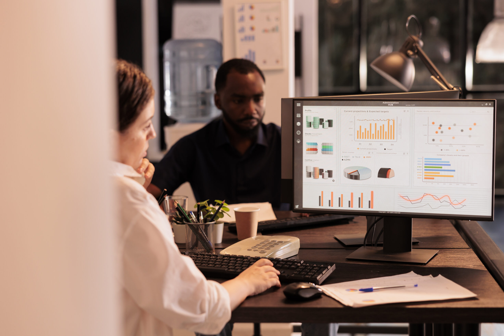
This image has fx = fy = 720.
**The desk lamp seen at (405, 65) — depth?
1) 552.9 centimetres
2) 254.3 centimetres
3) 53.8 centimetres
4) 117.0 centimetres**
2

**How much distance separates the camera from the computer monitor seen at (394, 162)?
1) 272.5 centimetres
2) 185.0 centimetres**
2

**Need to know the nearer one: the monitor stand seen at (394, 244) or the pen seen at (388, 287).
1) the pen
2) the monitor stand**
1

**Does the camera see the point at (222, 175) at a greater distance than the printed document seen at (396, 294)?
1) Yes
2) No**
1

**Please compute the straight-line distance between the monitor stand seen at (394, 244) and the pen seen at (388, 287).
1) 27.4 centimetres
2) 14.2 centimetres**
1

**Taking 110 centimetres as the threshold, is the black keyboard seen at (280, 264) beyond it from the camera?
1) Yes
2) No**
1

